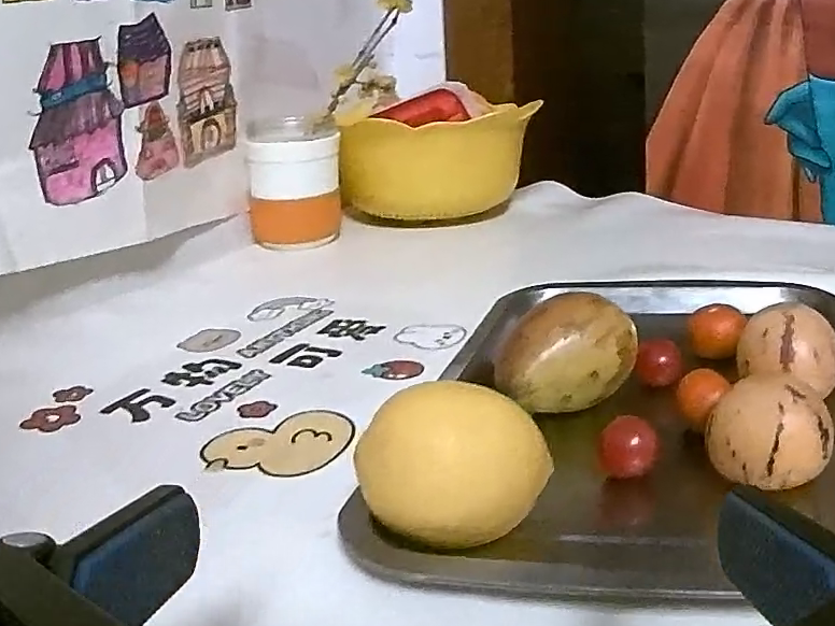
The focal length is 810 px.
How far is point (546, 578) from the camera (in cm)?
23.2
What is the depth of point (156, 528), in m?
0.112
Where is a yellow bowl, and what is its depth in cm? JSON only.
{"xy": [434, 167], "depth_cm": 69.9}
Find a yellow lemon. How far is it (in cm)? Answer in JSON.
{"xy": [455, 465], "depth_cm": 24.6}
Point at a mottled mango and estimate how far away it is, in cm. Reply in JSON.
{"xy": [565, 352], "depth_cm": 34.0}
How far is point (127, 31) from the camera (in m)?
0.528
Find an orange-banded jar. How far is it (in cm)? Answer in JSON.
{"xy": [294, 183], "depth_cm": 66.1}
